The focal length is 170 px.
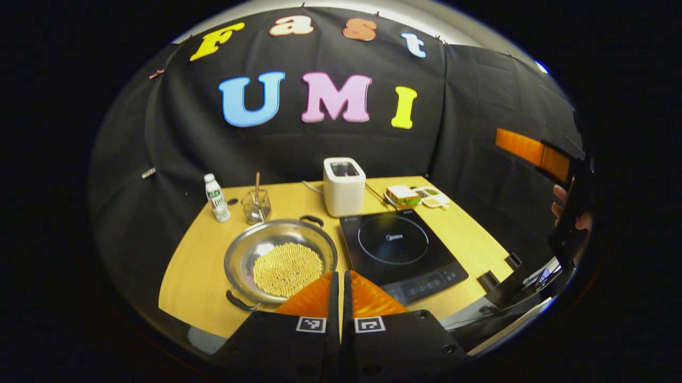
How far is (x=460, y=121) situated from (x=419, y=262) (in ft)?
3.391

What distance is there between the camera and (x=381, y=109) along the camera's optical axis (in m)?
0.805

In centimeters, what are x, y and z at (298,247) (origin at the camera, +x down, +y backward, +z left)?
(16.1, -43.2, 11.4)

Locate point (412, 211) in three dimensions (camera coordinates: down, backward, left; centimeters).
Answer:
(6.5, -53.4, -24.4)

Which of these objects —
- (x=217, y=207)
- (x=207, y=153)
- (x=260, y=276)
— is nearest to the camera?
(x=260, y=276)

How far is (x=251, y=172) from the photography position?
0.832 meters

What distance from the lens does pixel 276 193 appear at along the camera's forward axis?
76.8 centimetres

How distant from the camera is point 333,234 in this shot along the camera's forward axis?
0.533m

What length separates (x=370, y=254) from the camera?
0.374 metres

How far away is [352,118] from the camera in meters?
0.810

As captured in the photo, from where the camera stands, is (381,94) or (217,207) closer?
(217,207)

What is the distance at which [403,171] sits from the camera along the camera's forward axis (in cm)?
106.2

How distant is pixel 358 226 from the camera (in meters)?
0.471

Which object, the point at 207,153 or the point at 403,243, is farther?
the point at 207,153

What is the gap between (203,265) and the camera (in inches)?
13.11

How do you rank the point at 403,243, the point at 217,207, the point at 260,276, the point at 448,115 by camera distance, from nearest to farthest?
the point at 260,276 < the point at 403,243 < the point at 217,207 < the point at 448,115

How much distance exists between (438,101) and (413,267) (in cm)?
113.2

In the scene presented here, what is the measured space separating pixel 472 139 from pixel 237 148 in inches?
53.61

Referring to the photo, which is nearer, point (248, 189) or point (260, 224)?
point (260, 224)

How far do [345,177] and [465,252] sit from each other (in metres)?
0.484

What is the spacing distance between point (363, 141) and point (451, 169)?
0.626 meters

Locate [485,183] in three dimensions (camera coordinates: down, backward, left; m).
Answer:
(-0.089, -0.881, -1.023)
